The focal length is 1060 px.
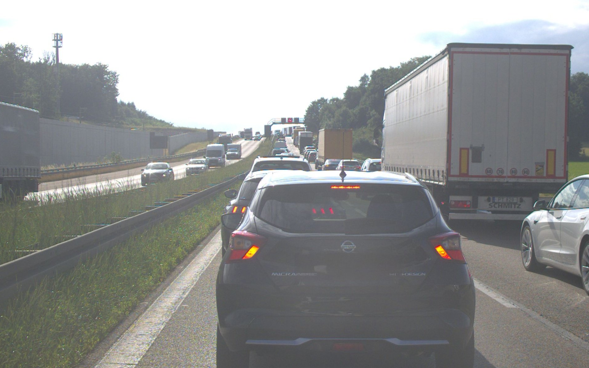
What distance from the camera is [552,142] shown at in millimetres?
22017

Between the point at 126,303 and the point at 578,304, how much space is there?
194 inches

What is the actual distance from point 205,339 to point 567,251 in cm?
616

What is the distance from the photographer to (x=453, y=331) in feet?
21.7

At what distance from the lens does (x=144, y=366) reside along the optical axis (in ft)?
26.1

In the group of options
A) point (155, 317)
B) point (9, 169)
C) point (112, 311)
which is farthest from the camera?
point (9, 169)

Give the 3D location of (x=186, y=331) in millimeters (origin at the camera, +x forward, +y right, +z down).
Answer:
(9700, -989, 1345)

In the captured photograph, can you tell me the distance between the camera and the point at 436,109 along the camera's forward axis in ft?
83.0

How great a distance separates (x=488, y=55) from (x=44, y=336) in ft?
52.6

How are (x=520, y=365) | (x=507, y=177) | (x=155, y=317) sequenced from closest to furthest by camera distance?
(x=520, y=365), (x=155, y=317), (x=507, y=177)

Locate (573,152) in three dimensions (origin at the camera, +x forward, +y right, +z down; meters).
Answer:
(21.82, 5.75, -0.65)

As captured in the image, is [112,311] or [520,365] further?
[112,311]

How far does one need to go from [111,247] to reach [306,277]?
6.27 m

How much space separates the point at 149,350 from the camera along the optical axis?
342 inches

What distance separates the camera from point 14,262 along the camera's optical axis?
28.1 ft

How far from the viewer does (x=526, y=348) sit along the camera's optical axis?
8908 mm

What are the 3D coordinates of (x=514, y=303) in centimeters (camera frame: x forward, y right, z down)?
(1164, 242, 131)

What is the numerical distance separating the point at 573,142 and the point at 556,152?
0.43 meters

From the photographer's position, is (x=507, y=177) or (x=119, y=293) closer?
(x=119, y=293)

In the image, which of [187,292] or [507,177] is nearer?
[187,292]

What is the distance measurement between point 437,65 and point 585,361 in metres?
14.3

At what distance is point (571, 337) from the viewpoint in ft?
30.4

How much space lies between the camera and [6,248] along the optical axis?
30.6ft
